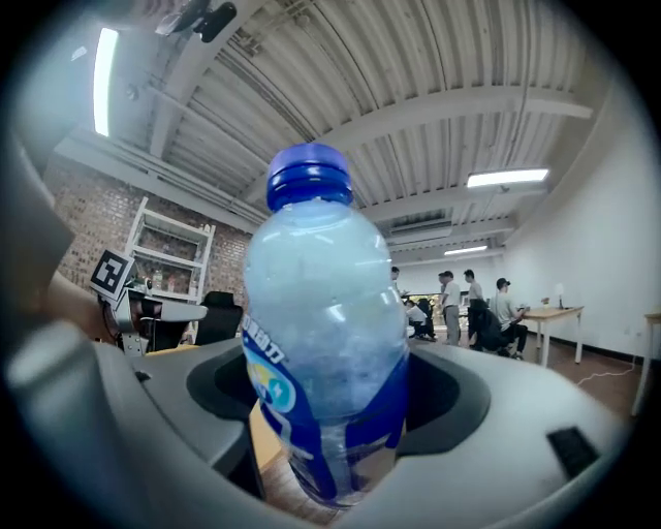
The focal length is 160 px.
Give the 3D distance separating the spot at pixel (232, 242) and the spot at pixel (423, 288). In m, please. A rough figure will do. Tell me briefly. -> Approximately 5.1 m.
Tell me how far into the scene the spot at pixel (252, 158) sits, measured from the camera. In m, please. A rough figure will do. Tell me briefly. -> Around 1.8 m.
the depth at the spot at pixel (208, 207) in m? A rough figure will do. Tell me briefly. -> Roughly 2.2 m from the viewpoint.
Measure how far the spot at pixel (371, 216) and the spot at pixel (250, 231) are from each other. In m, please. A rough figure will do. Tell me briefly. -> Estimated: 2.4 m.
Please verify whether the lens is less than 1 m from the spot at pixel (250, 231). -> no
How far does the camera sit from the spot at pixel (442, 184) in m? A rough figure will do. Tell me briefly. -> Somewhere near 2.1 m.
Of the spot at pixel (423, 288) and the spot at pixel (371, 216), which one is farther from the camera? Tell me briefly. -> The spot at pixel (423, 288) is deeper.
